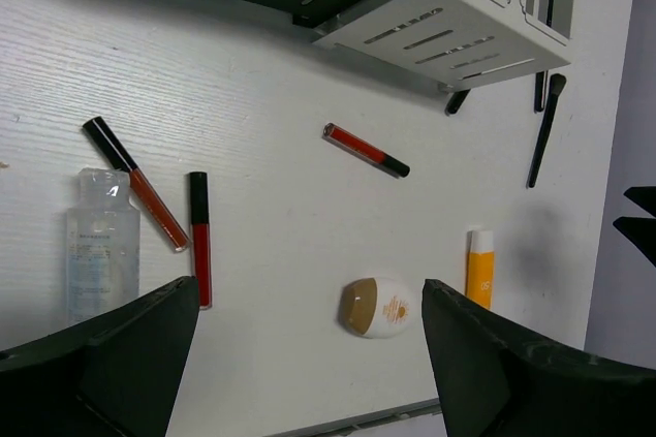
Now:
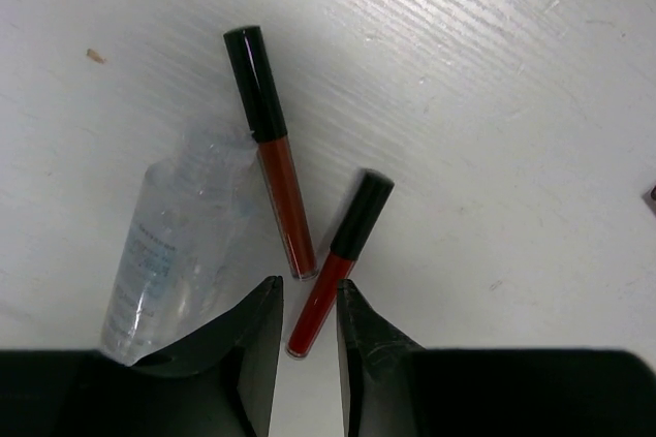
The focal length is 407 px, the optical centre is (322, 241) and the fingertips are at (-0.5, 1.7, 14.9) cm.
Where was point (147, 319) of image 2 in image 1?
[106, 295]
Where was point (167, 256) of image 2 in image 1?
[106, 243]
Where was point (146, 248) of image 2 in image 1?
[90, 246]
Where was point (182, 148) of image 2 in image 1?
[84, 184]
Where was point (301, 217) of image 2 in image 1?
[167, 211]
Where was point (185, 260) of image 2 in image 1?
[117, 244]
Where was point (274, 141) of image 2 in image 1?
[131, 172]
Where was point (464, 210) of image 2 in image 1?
[248, 176]
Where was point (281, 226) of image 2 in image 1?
[159, 220]
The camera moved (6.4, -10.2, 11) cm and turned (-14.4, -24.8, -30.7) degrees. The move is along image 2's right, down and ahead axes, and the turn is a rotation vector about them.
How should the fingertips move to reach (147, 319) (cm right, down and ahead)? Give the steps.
In image 1: (106, 295)
Lens distortion: small
Without the rotation = (106, 295) rotated by (14.4, 24.8, 30.7) degrees = (319, 132)
Parallax in y = 132 - 319 = -187 px
Pixels from centre = 132 - 241 = -109 px
Depth = (focal length × move down - pixels from centre × move ahead) / parallax = (407 × (-10.2) - (-109) × 11) / (-187) = (-4151.4 - (-1199)) / (-187) = -2952.4 / (-187) = 15.8 cm
Right of the camera = (x - centre x) × depth / focal length = (147 - 322) × 15.8 / 407 = -6.8 cm
Down from the camera = (y - centre y) × depth / focal length = (319 - 241) × 15.8 / 407 = 3.0 cm
From the fingertips = (right, down, depth) - fingertips = (-6.8, 3.0, 15.8) - (-0.5, 1.7, 14.9) = (-6.3, 1.3, 0.9) cm
Would the fingertips close on that exact spot? no
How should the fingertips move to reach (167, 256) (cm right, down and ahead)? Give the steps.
In image 1: (106, 243)
Lens distortion: small
Without the rotation = (106, 243) rotated by (14.4, 24.8, 30.7) degrees = (340, 86)
Parallax in x = 340 - 167 = 173 px
Pixels from centre = 340 - 322 = 18 px
Depth = (focal length × move right - pixels from centre × move ahead) / parallax = (407 × 6.4 - 18 × 11) / 173 = (2604.8 - 198) / 173 = 2406.8 / 173 = 13.9 cm
Right of the camera = (x - centre x) × depth / focal length = (167 - 322) × 13.9 / 407 = -5.3 cm
Down from the camera = (y - centre y) × depth / focal length = (256 - 241) × 13.9 / 407 = 0.5 cm
From the fingertips = (right, down, depth) - fingertips = (-5.3, 0.5, 13.9) - (-0.5, 1.7, 14.9) = (-4.8, -1.2, -1.0) cm
Would the fingertips close on that exact spot? maybe
